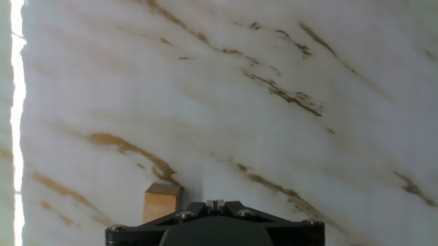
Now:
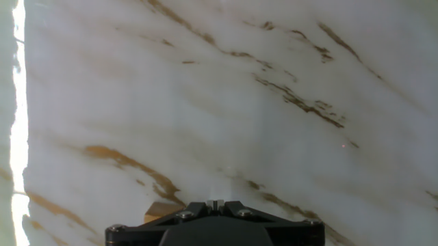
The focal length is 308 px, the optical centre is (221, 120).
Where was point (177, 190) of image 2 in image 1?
[174, 172]
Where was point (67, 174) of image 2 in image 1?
[74, 159]
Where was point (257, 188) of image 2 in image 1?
[245, 170]
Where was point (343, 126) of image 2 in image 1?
[320, 115]
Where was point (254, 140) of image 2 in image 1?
[242, 128]
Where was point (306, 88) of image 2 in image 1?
[289, 81]
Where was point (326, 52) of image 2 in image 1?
[306, 49]
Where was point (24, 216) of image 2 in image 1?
[34, 197]
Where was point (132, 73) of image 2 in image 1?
[133, 67]
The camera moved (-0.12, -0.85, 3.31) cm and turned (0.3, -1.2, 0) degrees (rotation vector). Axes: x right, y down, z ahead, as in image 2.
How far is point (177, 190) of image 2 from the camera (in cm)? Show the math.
Match in image 1: (174, 172)
Lens distortion: small
Without the rotation = (174, 172) rotated by (-0.3, 1.2, 0) degrees = (181, 174)
Parallax in y = 174 − 190 = -16 px
Pixels from centre = 174 − 120 = 54 px
Depth = (focal length × move down − pixels from centre × move ahead) ÷ parallax = (308 × (-0.85) − 54 × 3.31) ÷ (-16) = (-261.8 − 178.74) ÷ (-16) = -440.54 ÷ (-16) = 27.5 cm
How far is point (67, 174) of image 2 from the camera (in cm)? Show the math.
Match in image 1: (74, 159)
Lens distortion: small
Without the rotation = (74, 159) rotated by (-0.3, 1.2, 0) degrees = (82, 160)
Parallax in x = 82 − 67 = 15 px
Pixels from centre = 82 − 221 = -139 px
Depth = (focal length × move right − pixels from centre × move ahead) ÷ parallax = (308 × (-0.12) − (-139) × 3.31) ÷ 15 = (-36.96 − (-460.09)) ÷ 15 = 423.13 ÷ 15 = 28.2 cm
